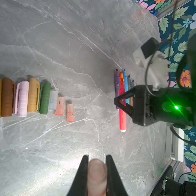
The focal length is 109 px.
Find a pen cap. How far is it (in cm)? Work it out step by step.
Position in the image: (7, 96)
Edges: (7, 116), (8, 78)
Apparent span = sqrt((8 - 7)^2 + (116 - 78)^2) = 38 px
True span: about 5.7 cm
Distance = focal length * true span / apparent span = 109 * 5.7 / 38 = 16.4 cm
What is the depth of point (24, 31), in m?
0.205
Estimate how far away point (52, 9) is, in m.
0.242
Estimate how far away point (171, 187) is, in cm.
43.9
